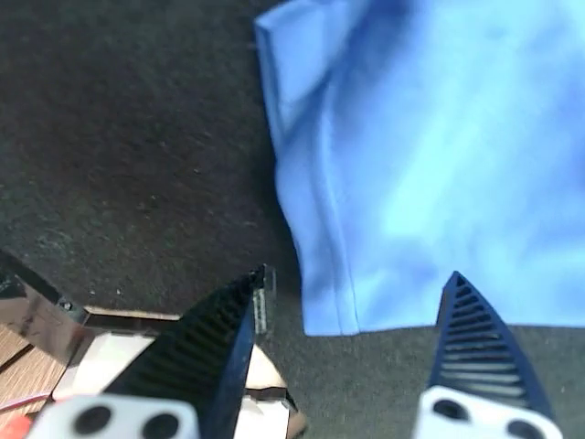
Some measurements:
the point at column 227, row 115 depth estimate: 13.1 centimetres
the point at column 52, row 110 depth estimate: 13.5 centimetres
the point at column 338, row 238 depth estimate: 14.4 centimetres
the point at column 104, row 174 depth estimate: 14.8 centimetres
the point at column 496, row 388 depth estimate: 8.1 centimetres
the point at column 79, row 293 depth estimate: 18.8 centimetres
